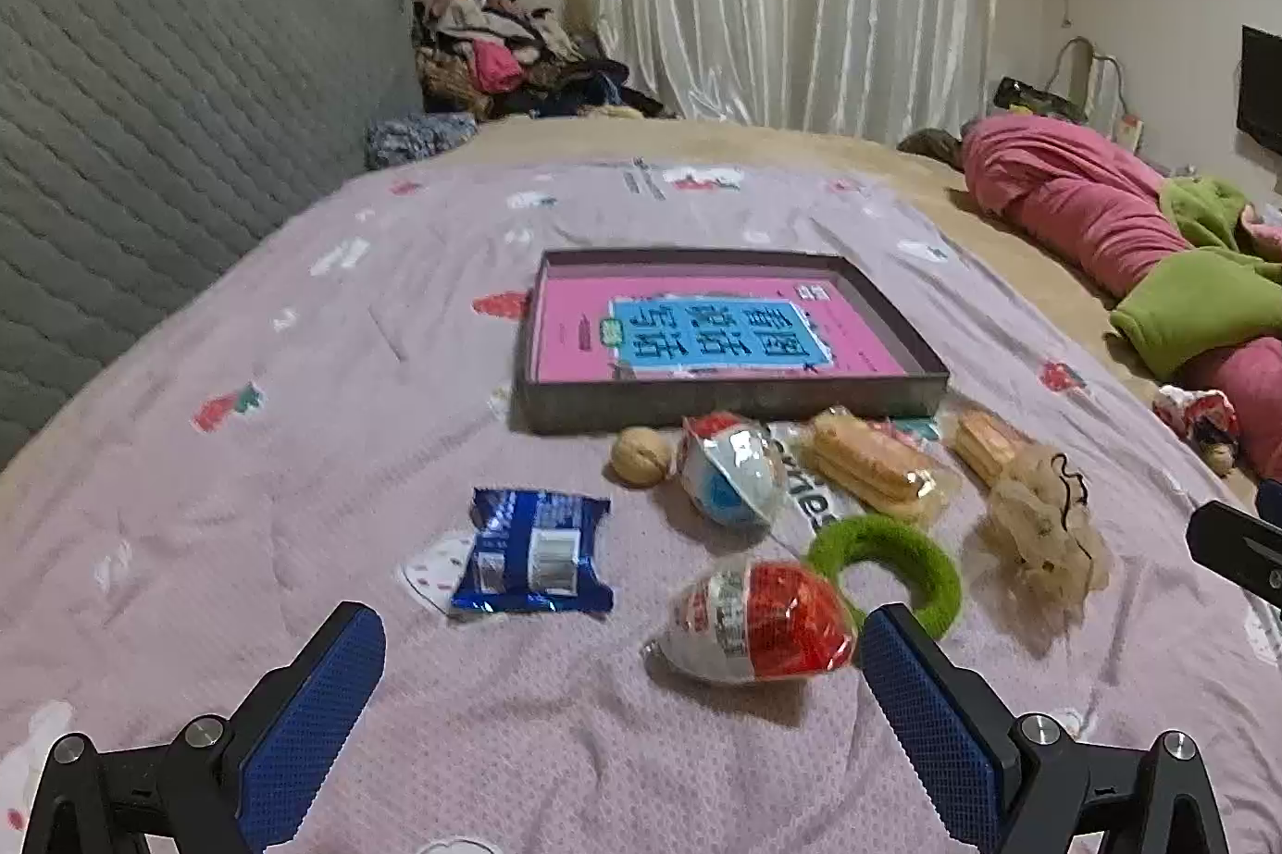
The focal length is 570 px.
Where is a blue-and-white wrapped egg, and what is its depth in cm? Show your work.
Position in the image: (728, 468)
Edge pixels: (679, 455), (787, 491)
Apparent size = sqrt((787 - 679)**2 + (491 - 455)**2) = 114 px
Physical size ~ 5.8 cm
Distance = focal length * physical size / apparent size = 570 * 5.8 / 114 = 29.0 cm
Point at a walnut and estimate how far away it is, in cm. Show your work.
Position in the image: (640, 454)
Edge pixels: (635, 488), (650, 428)
Apparent size = sqrt((650 - 635)**2 + (488 - 428)**2) = 62 px
Physical size ~ 3.5 cm
Distance = focal length * physical size / apparent size = 570 * 3.5 / 62 = 32.2 cm
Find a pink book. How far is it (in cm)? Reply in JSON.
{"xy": [710, 337], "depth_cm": 45.5}
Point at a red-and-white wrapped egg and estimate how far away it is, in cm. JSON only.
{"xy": [753, 622], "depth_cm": 19.4}
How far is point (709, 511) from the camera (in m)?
0.283
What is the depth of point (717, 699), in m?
0.209
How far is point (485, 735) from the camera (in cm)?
19.5
